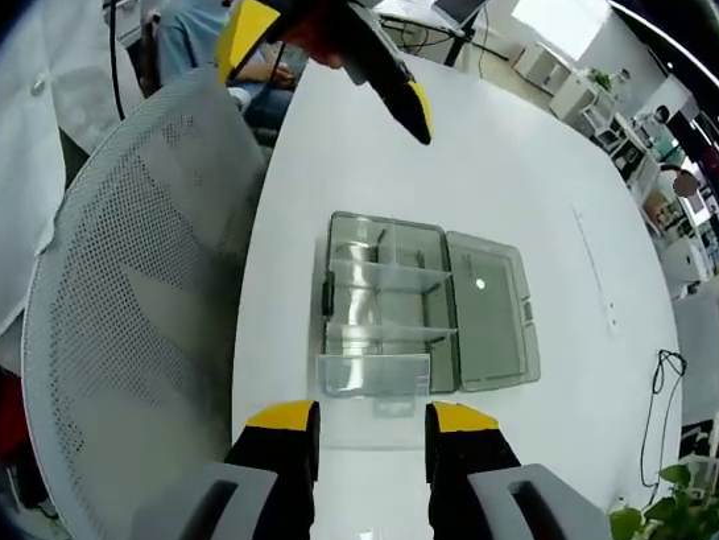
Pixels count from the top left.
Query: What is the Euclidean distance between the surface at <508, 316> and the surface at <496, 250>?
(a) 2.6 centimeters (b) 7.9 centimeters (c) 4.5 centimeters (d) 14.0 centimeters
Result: b
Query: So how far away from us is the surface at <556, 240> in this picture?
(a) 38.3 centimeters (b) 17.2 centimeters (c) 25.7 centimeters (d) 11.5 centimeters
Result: a
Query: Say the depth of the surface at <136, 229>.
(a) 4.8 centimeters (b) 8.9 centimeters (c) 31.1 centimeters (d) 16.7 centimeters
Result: d
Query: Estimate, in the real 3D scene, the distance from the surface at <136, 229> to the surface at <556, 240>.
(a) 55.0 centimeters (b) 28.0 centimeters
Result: a
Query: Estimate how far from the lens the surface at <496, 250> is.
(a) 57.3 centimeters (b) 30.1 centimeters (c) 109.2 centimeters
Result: b
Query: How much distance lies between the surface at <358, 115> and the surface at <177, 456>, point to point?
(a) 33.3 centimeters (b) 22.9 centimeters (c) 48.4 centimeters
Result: c
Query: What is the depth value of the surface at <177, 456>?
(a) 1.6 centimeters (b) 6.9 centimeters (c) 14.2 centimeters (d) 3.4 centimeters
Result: c
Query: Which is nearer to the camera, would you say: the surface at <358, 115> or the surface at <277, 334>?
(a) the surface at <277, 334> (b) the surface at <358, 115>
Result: a
